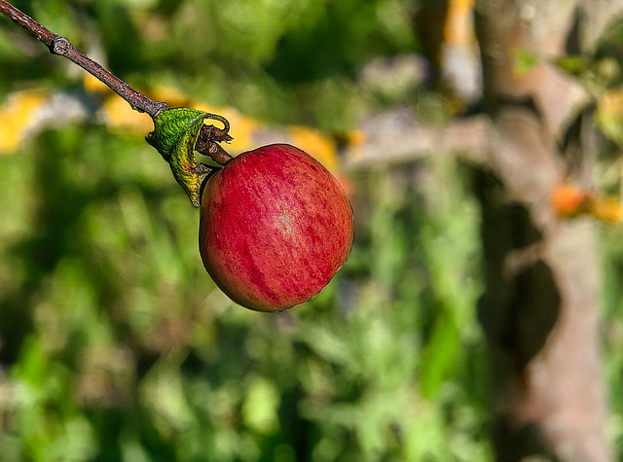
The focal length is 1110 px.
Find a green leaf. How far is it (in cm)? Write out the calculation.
Location: (180, 147)
Endpoints: (170, 109), (196, 206)
Apparent size = √((196 − 170)² + (206 − 109)²) = 100 px
Actual size ≈ 3.5 cm
Distance from the camera = focal length × actual size ÷ apparent size = 1110 × 3.5 ÷ 100 = 38.9 cm
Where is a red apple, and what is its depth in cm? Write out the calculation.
Location: (274, 228)
Endpoints: (264, 309), (283, 144)
Apparent size = √((283 − 264)² + (309 − 144)²) = 166 px
Actual size ≈ 6.3 cm
Distance from the camera = focal length × actual size ÷ apparent size = 1110 × 6.3 ÷ 166 = 42.1 cm
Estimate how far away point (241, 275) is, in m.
0.421
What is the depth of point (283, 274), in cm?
41.7
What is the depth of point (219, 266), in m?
0.425
